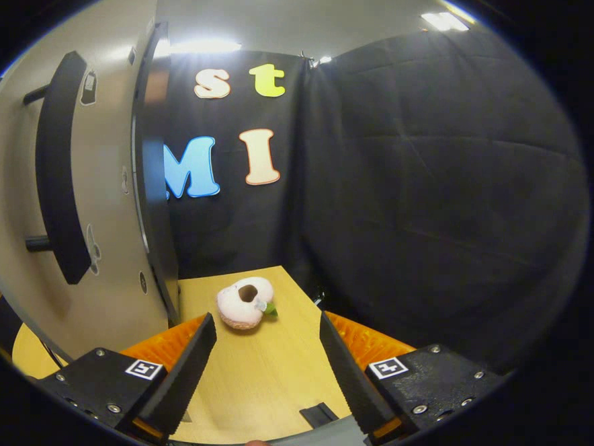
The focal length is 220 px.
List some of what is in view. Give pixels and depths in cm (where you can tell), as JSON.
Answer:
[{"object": "worktop", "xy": [253, 370], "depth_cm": 38.2}, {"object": "open cabinet door", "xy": [105, 242]}]

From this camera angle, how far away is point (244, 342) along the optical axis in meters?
0.475

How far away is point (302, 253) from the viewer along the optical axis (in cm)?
113.3

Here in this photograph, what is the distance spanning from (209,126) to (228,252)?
0.664m

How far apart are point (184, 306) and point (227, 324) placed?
0.187 metres

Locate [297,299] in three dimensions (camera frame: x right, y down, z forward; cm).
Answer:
(0.7, 29.2, 68.4)

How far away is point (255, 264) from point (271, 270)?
16.6 cm

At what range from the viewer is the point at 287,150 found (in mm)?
994

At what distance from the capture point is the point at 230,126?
0.859 meters

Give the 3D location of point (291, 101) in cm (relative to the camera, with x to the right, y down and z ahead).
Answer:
(-0.4, -72.2, 96.5)

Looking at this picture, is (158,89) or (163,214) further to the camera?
(163,214)

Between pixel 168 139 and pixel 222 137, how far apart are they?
0.247 m

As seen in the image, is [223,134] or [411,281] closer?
[411,281]

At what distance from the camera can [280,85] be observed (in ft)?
3.059

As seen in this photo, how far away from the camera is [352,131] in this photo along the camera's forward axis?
81.9 cm

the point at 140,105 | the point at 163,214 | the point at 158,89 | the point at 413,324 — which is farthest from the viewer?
the point at 413,324

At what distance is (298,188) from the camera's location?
1.053 meters

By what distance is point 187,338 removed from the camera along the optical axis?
96 mm
